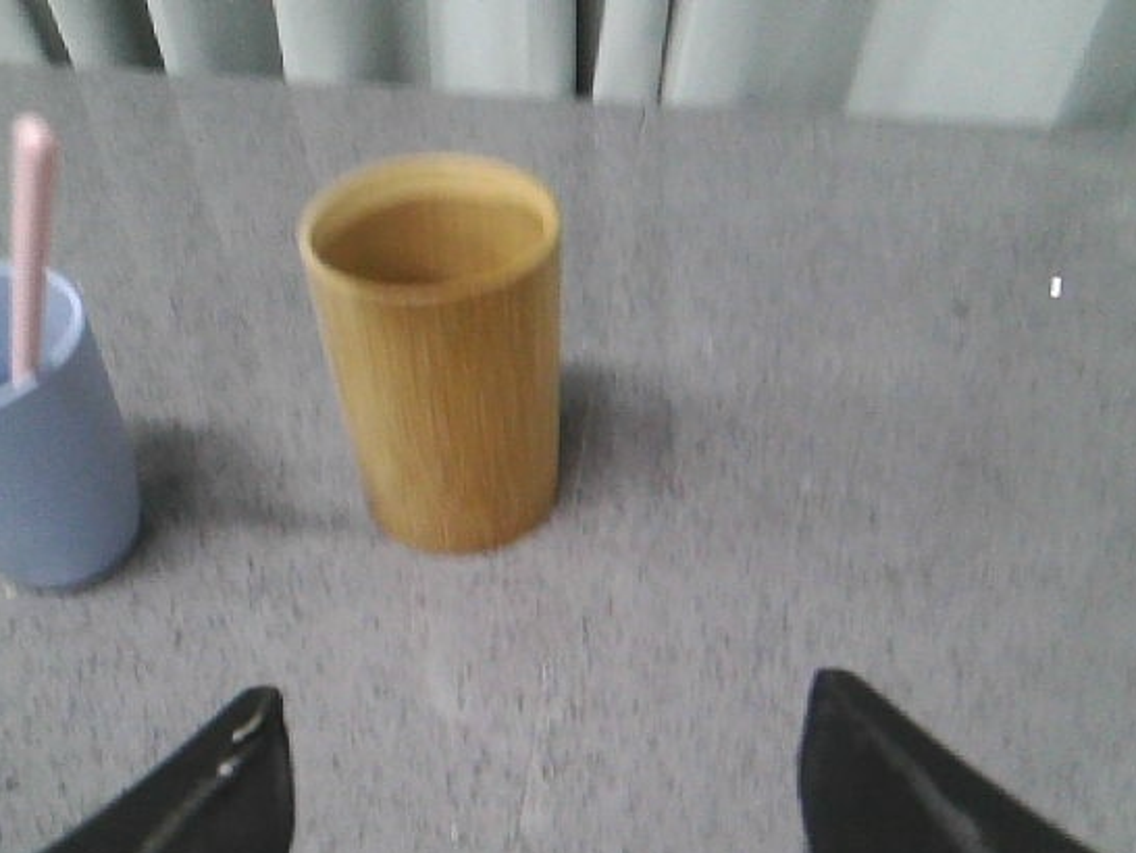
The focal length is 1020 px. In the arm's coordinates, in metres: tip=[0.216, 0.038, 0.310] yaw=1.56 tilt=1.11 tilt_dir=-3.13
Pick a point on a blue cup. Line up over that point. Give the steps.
Blue cup: pixel (23, 469)
Where the gripper would land: below the picture
Gap right in the picture ~ -0.176 m
Gap up in the picture ~ 0.169 m
Picture right, in the arm's axes = (cos(yaw), sin(yaw)) = (cos(1.56), sin(1.56)) = (0.011, 1.000)
Picture up, in the arm's axes = (-sin(yaw), cos(yaw)) = (-1.000, 0.011)
Move = gap right * picture right + gap up * picture up = -0.176 * (0.011, 1.000) + 0.169 * (-1.000, 0.011) = (-0.171, -0.174) m
Goal = tip + move = (0.216, 0.038) + (-0.171, -0.174) = (0.045, -0.136) m
Distance to move = sqrt((-0.171)**2 + (-0.174)**2) = 0.244 m
Already lined up (within 0.02 m)? 0.244 >= 0.02, so no
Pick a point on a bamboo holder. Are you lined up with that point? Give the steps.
Bamboo holder: pixel (431, 250)
Where the gripper would land: below the picture
Gap right in the picture ~ -0.049 m
Gap up in the picture ~ 0.249 m
Picture right, in the arm's axes = (cos(yaw), sin(yaw)) = (cos(1.56), sin(1.56)) = (0.011, 1.000)
Picture up, in the arm's axes = (-sin(yaw), cos(yaw)) = (-1.000, 0.011)
Move = gap right * picture right + gap up * picture up = -0.049 * (0.011, 1.000) + 0.249 * (-1.000, 0.011) = (-0.250, -0.046) m
Goal = tip + move = (0.216, 0.038) + (-0.250, -0.046) = (-0.034, -0.008) m
Distance to move = sqrt((-0.250)**2 + (-0.046)**2) = 0.254 m
Lined up (within 0.02 m)? 0.254 >= 0.02, so no
